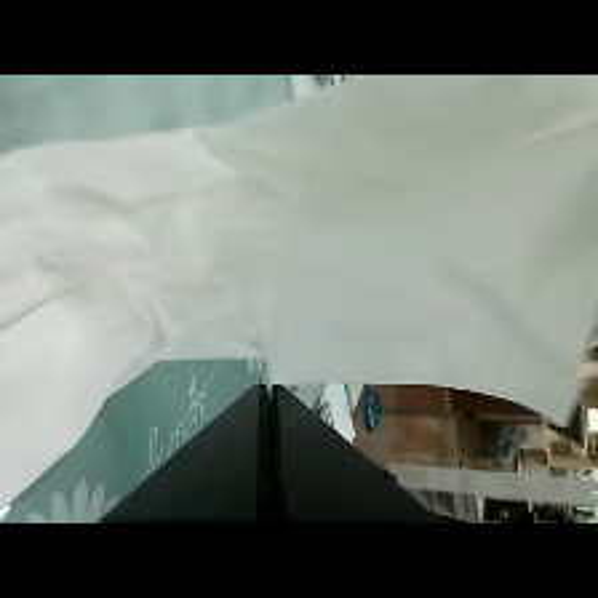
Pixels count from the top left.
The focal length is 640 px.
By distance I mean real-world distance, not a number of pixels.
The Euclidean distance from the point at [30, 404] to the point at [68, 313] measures 56 millimetres.
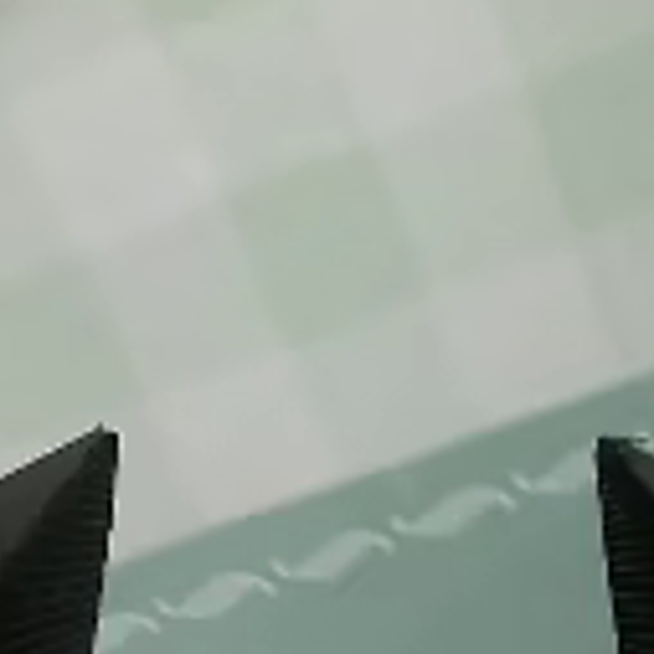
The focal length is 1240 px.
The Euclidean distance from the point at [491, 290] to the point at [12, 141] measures 122 millimetres.
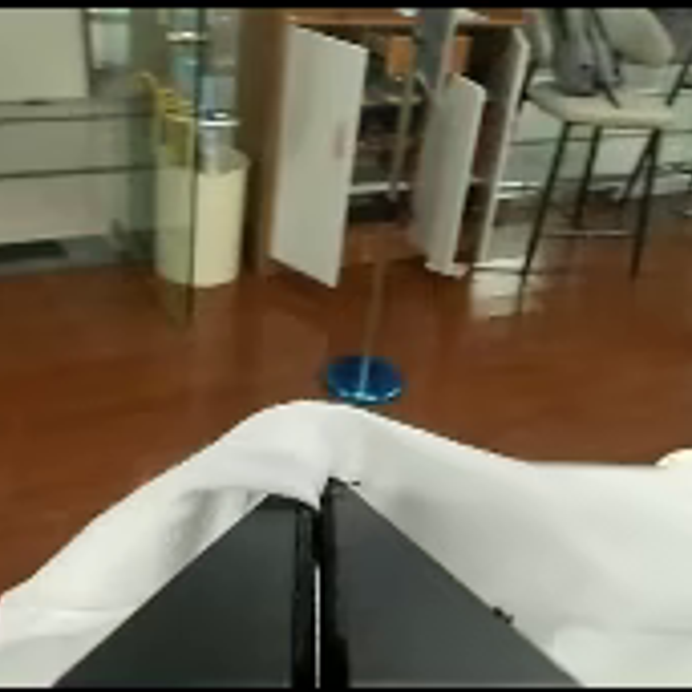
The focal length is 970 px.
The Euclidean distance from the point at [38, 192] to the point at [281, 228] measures 791 millimetres.
